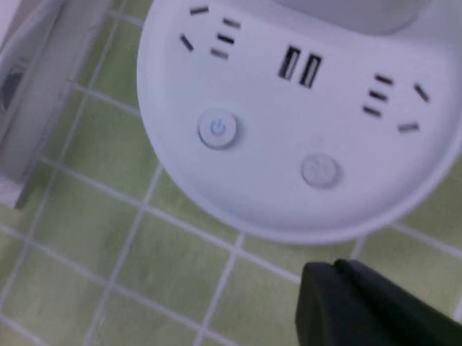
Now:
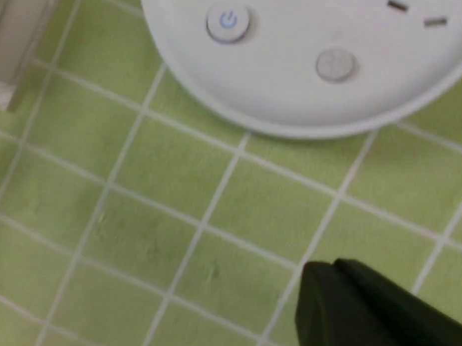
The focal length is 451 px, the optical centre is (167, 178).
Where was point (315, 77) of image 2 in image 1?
[303, 186]
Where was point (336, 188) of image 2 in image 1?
hidden
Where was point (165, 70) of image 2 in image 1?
[162, 169]
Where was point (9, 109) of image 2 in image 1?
[17, 206]
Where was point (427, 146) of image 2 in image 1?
[417, 243]
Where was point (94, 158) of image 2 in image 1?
[96, 254]
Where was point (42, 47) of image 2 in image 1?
[48, 150]
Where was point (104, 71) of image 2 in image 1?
[106, 172]
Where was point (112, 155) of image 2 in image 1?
[113, 250]
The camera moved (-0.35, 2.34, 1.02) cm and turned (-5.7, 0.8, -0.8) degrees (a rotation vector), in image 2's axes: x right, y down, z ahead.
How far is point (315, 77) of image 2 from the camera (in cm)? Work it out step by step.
Match in image 1: (303, 186)
Lens distortion: small
Corrected for the turn = (303, 186) rotated by (5.7, -0.8, 0.8) degrees = (297, 143)
Shift in y = 143 - 77 = 66 px
Pixels from centre = 143 - 178 = -35 px
Depth = (focal length * move down - pixels from centre * move ahead) / shift = (451 * 2.34 - (-35) * 1.02) / 66 = (1055.34 - (-35.7)) / 66 = 1091.04 / 66 = 16.5 cm
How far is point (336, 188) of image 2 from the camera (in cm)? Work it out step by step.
Match in image 1: hidden, so can't triangulate
Estimated depth ~ 19.8 cm
